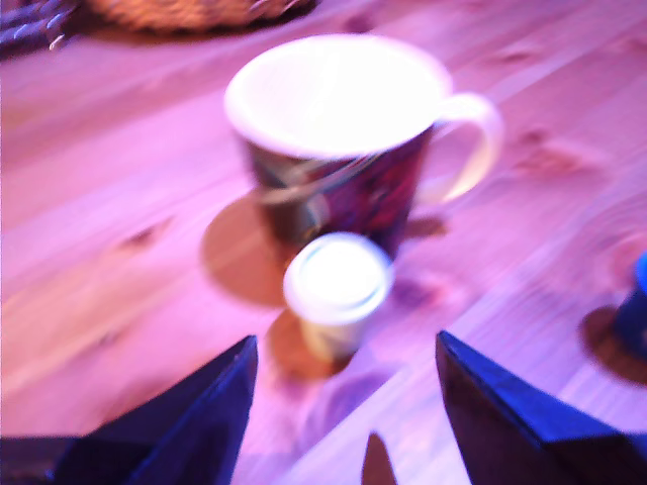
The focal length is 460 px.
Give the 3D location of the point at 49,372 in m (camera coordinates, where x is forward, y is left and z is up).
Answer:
(0.183, 0.108, -0.052)

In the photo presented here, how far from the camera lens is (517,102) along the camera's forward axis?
0.315 meters

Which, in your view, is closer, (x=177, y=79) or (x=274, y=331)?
(x=274, y=331)

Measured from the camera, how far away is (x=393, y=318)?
0.199 m

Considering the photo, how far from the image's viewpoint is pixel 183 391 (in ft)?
0.321

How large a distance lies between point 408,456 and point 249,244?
120mm

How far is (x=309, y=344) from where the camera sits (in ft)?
0.620

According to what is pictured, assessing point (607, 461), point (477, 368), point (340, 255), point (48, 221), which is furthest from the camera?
point (48, 221)

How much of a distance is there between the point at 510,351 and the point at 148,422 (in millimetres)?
150

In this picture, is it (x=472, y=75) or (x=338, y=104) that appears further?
(x=472, y=75)

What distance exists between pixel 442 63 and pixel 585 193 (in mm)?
158

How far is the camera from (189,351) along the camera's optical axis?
18.9 cm

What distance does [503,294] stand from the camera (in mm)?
208

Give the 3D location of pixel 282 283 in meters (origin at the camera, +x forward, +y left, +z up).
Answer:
(0.212, 0.018, -0.019)

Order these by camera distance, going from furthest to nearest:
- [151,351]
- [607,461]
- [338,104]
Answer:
[338,104], [151,351], [607,461]

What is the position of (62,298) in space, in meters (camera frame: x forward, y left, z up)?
(0.207, 0.117, -0.025)

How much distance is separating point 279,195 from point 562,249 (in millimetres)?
146

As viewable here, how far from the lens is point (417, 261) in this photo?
221 millimetres

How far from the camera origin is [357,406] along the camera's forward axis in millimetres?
173

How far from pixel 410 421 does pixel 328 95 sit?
14.5 cm

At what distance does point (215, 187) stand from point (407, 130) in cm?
13.5

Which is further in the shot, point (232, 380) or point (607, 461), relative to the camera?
point (232, 380)

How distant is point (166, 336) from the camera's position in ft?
0.636
